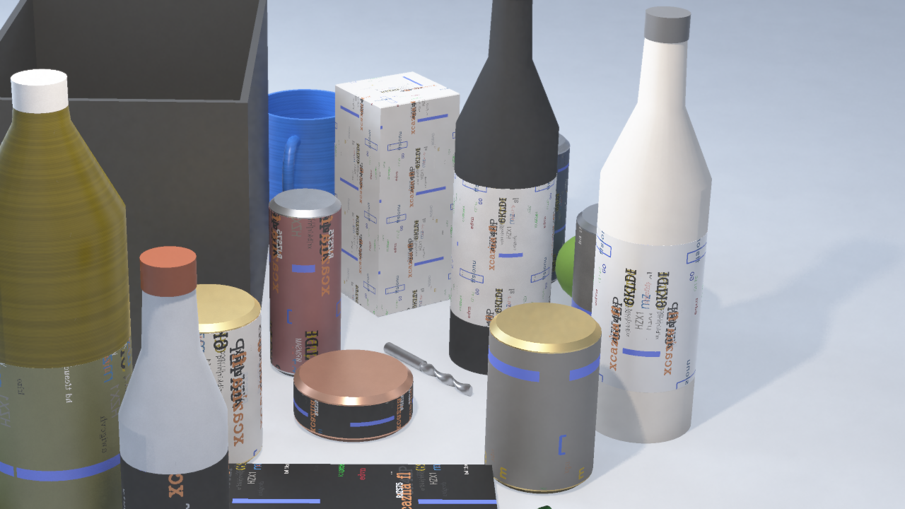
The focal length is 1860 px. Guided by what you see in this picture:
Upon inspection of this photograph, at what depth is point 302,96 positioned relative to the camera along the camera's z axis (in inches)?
67.02

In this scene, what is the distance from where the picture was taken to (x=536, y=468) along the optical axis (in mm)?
1222

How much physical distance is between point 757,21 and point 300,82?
64.1 centimetres

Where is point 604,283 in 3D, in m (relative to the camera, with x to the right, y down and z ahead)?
(0.105, 0.020, 1.277)

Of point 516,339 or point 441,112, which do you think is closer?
point 516,339

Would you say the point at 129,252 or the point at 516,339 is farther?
the point at 129,252

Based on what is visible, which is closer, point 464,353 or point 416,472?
point 416,472

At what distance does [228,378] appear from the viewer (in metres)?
1.22

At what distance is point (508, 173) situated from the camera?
52.55 inches

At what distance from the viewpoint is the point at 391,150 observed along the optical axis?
1441 millimetres

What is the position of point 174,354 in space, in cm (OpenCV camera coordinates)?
(-15.0, 5.4, 100.0)

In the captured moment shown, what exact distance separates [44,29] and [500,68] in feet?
1.46

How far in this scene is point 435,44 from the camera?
2227mm

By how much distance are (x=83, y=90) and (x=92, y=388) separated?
579 millimetres

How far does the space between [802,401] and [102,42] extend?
65.2 centimetres

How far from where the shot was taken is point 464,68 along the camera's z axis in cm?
213.7

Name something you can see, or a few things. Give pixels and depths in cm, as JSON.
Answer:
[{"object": "can", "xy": [353, 395], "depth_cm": 128.3}]

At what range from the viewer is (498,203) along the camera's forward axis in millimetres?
1344
